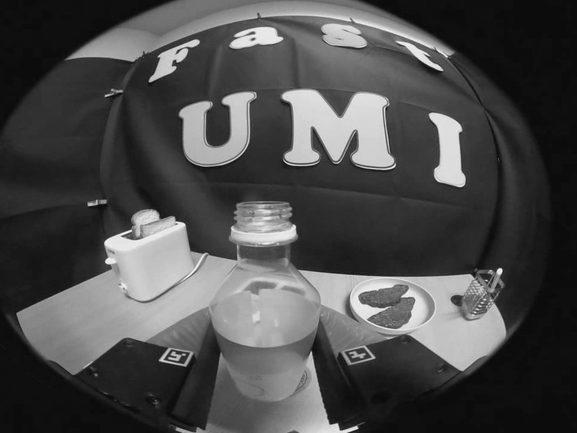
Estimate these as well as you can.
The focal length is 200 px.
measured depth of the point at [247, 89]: 524 mm
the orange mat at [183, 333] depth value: 84 mm
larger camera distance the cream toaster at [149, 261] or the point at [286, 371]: The cream toaster at [149, 261]
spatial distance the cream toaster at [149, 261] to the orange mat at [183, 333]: 340 mm
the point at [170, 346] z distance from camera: 68 mm
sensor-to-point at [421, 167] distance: 492 mm
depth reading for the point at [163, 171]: 653 mm
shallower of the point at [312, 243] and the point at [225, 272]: The point at [225, 272]
